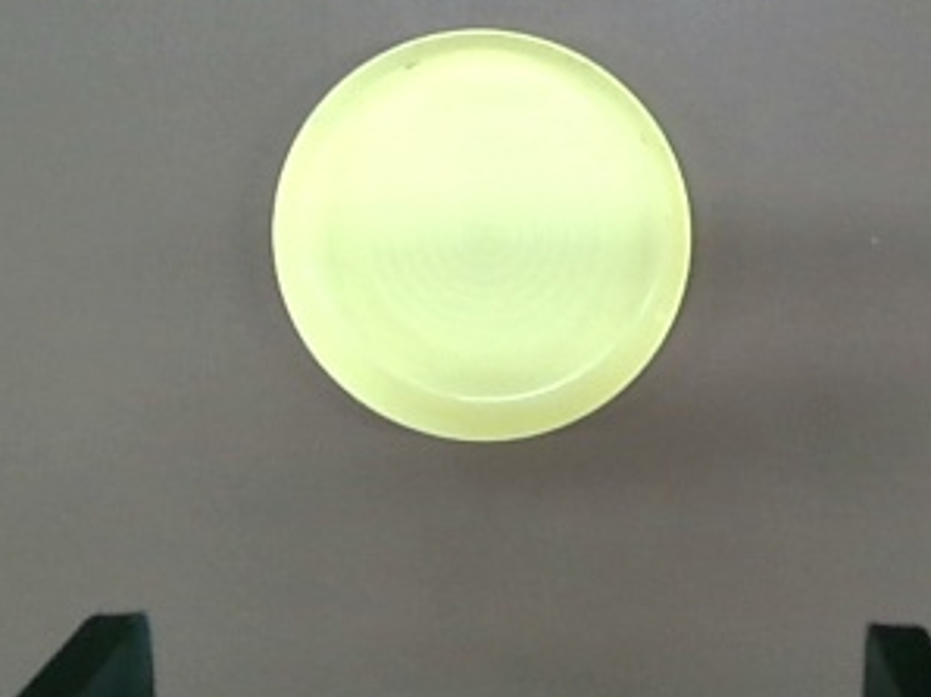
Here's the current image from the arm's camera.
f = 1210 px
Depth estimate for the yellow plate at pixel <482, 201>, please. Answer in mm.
549 millimetres
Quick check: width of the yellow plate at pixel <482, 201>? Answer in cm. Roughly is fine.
19 centimetres
